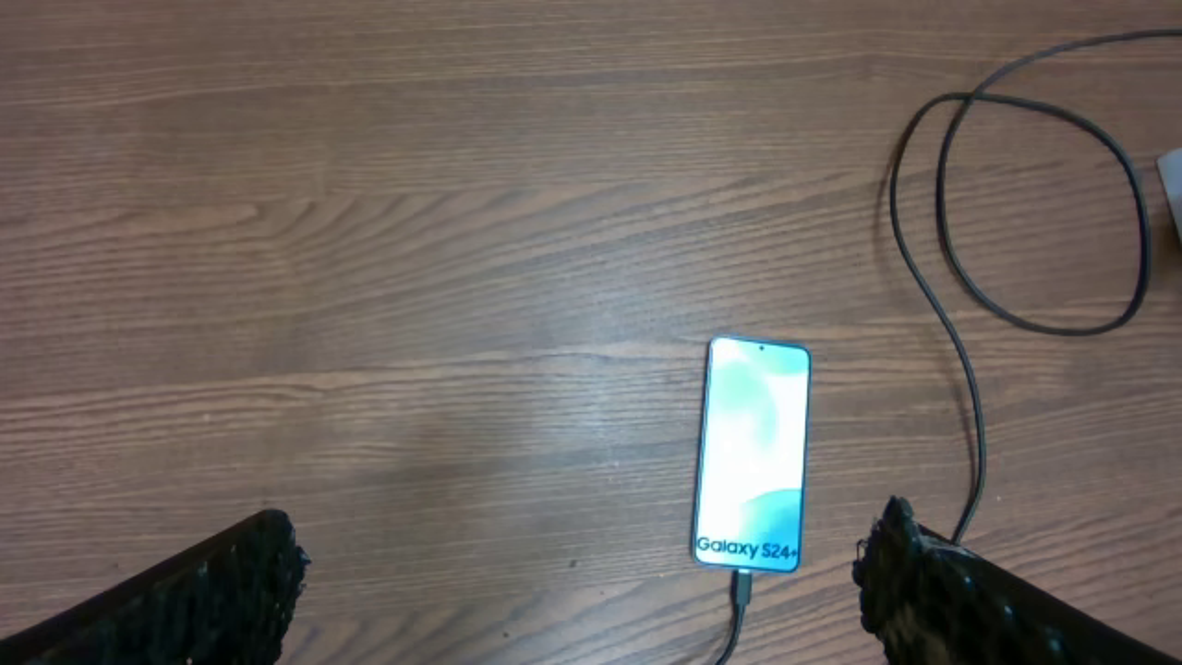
Width across the phone seen at (x=748, y=514), please.
Answer:
7.4 cm
Length of the phone seen at (x=748, y=514) (longest side)?
Answer:
15.6 cm
